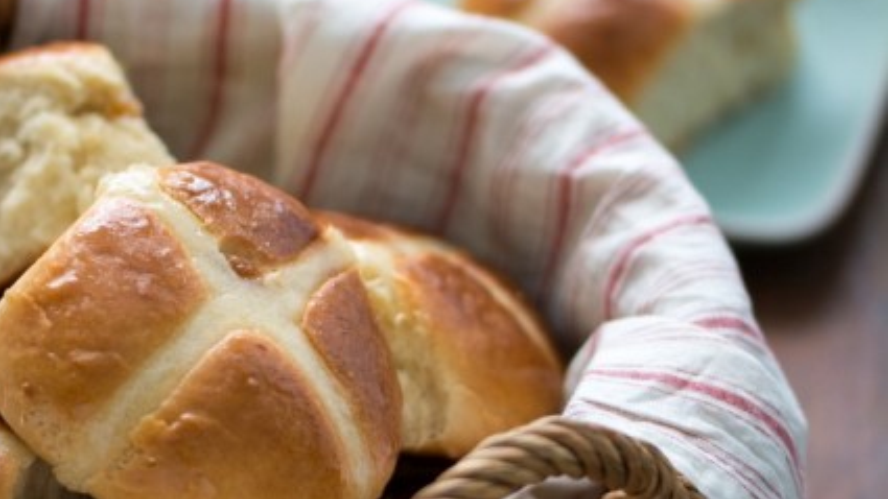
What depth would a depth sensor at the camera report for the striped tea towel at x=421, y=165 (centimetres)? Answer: 71.9 cm.
